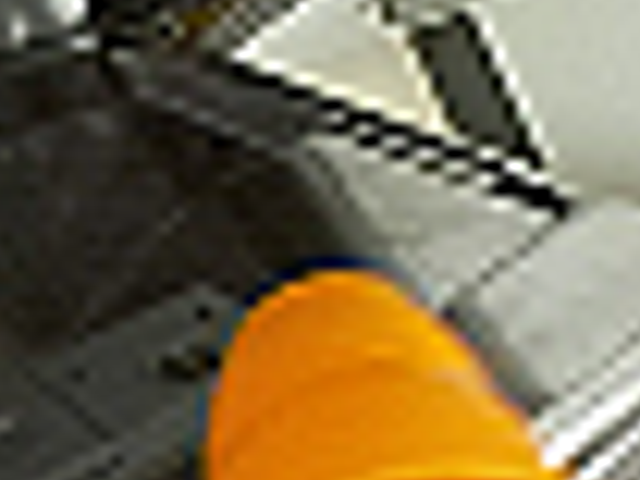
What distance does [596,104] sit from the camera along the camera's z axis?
121.2 cm

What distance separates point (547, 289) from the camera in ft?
1.68

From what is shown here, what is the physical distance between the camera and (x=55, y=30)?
90.2cm

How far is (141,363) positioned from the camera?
46.6 centimetres

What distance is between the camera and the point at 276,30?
2.867 ft

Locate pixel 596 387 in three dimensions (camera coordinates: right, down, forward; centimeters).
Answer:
(11.1, 5.8, 45.0)

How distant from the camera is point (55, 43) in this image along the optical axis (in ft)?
2.96

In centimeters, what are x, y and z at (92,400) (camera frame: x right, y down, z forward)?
(-8.8, 6.1, 44.7)

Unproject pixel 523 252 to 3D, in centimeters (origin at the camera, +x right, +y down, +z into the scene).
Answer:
(10.0, 0.5, 54.9)

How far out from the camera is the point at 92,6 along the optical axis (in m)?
0.91

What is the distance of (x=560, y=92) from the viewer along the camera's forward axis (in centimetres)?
124.4

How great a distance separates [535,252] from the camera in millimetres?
541
